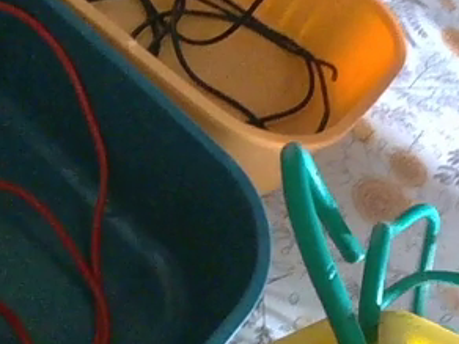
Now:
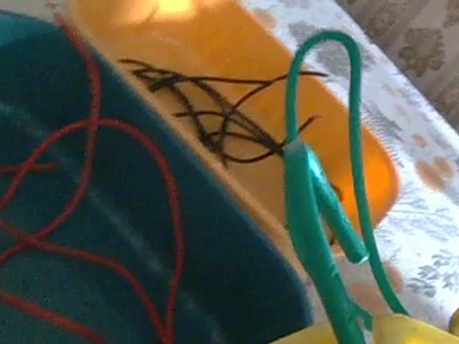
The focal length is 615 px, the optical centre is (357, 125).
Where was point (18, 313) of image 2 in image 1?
out of view
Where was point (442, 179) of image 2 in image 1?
out of view
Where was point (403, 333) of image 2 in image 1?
on the gripper
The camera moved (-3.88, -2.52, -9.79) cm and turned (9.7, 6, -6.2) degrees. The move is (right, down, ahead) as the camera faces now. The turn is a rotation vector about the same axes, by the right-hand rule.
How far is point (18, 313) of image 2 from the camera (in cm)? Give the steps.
Match in image 1: out of view, so can't triangulate
Estimated depth: about 28.2 cm
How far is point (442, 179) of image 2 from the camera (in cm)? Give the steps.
Match in image 1: out of view, so can't triangulate
Estimated depth: about 64.8 cm
